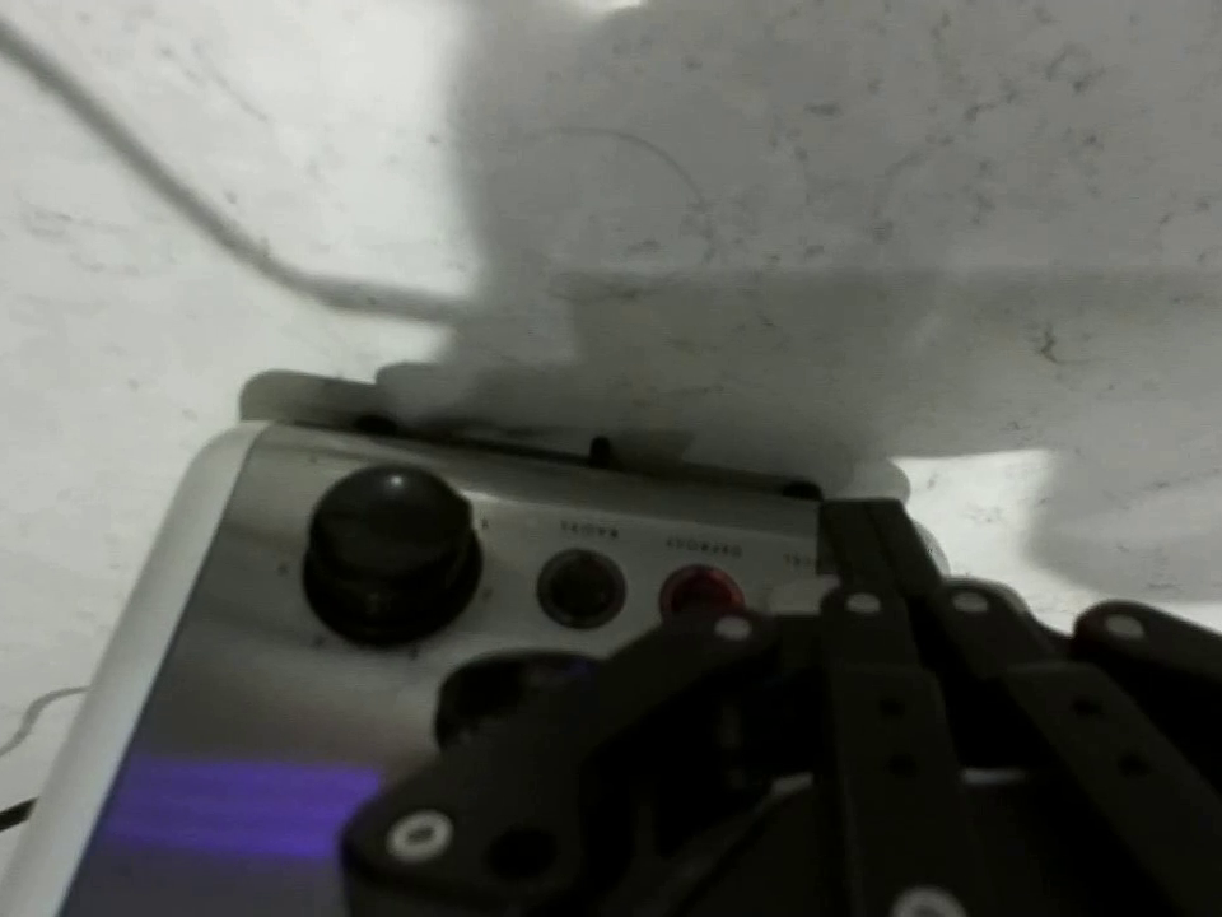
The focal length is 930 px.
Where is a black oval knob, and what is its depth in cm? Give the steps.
Location: (395, 562)
Edge pixels: (392, 466), (392, 643)
Apparent size = 643 - 466 = 177 px
Real size ≈ 3.0 cm
Distance from the camera = focal length × real size / apparent size = 930 × 3.0 / 177 = 15.8 cm
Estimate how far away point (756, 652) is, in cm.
11.7
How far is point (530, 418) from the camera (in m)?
0.22
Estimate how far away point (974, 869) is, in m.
0.07
